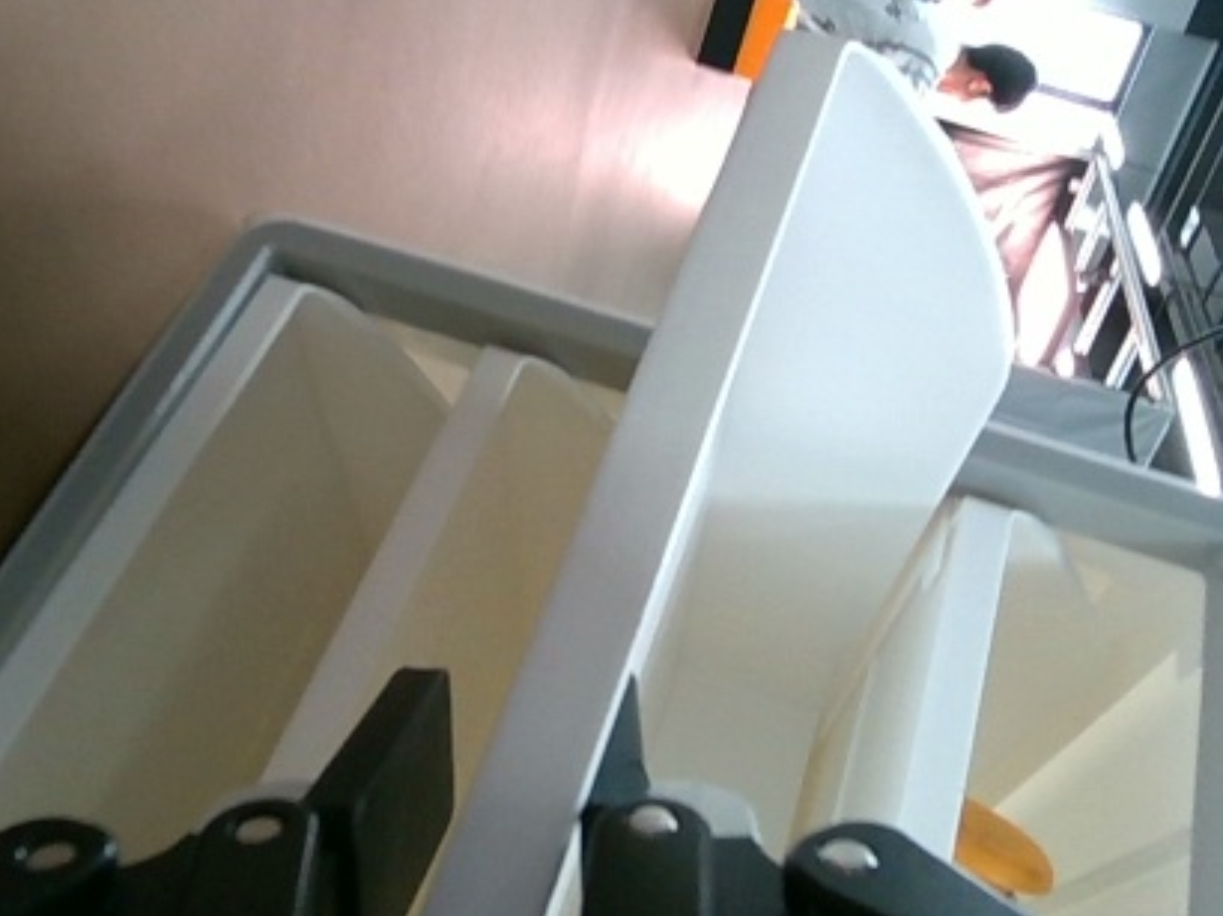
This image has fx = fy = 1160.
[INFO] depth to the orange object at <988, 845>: 26.4 cm.
